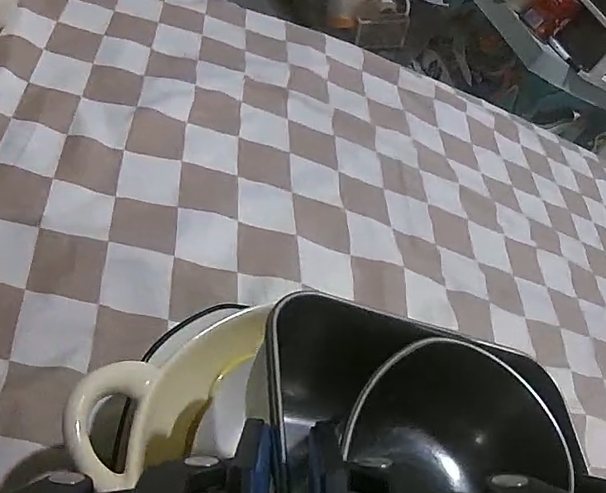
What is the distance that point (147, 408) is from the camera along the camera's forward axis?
0.22m

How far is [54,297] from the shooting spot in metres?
0.29

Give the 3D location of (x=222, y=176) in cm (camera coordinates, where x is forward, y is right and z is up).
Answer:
(39.8, -5.2, 4.5)

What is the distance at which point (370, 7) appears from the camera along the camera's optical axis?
943 mm

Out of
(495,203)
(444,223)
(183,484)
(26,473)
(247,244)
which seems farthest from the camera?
(495,203)

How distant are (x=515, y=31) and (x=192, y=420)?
34.63 inches

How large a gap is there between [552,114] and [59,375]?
3.009 feet

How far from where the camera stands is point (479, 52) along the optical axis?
3.179 ft

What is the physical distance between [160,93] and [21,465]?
10.85 inches

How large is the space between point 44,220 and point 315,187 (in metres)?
0.19

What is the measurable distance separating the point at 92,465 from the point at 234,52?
384 mm

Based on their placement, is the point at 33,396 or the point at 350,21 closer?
the point at 33,396

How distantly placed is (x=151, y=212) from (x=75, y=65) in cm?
14.0

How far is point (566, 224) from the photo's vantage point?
1.861 ft

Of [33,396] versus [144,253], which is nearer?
[33,396]

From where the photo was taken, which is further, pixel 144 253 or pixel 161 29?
pixel 161 29

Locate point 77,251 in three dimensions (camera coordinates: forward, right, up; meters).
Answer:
(0.316, -0.120, -0.001)

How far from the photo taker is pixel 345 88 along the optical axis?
1.742ft

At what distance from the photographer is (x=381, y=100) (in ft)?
1.79

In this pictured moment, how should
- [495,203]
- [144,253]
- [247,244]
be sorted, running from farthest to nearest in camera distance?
[495,203] > [247,244] > [144,253]

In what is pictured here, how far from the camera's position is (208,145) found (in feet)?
1.35

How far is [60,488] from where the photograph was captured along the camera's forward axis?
0.09 meters

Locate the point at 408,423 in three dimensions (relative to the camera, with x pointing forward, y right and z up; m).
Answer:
(0.204, 0.036, -0.060)
